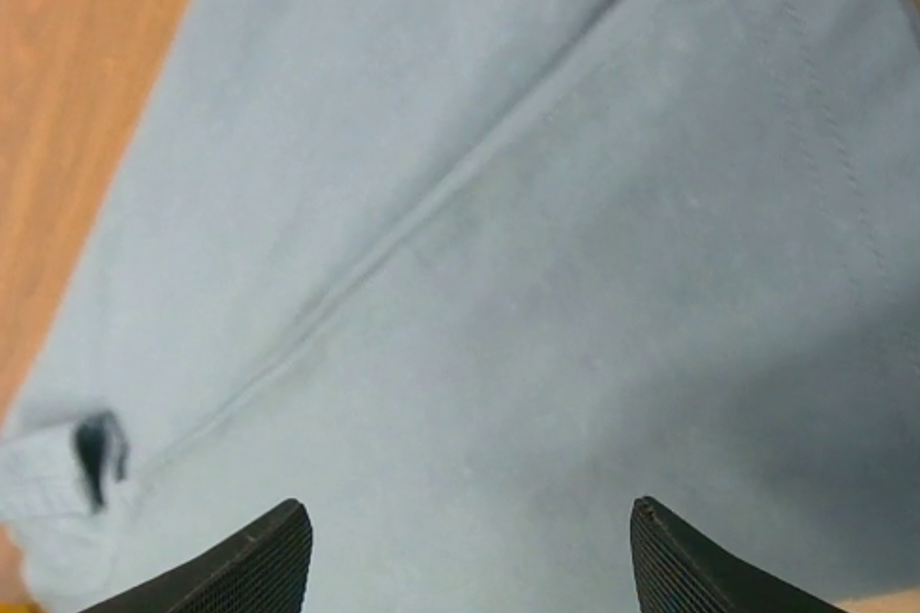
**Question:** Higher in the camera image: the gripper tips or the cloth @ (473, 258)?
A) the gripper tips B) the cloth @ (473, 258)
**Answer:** B)

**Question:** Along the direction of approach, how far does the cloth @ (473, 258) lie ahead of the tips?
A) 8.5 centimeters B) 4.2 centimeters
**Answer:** A)

